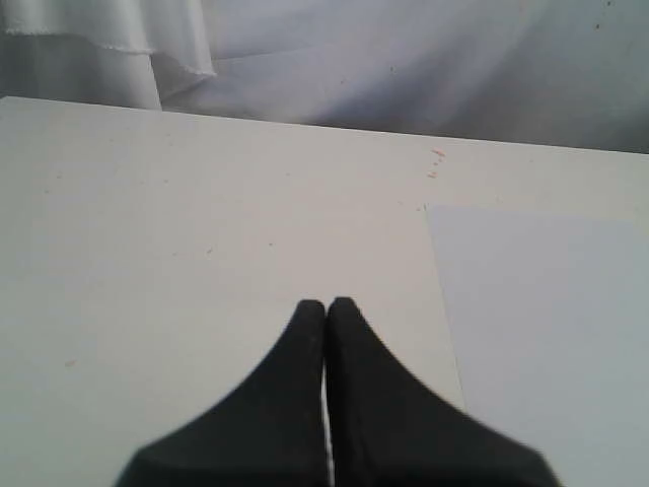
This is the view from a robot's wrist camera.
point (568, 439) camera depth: 31.9 centimeters
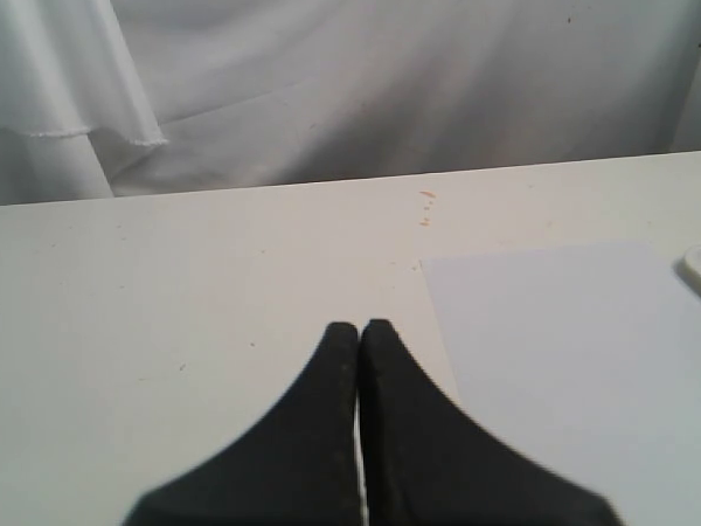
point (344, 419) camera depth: 8.0 centimeters
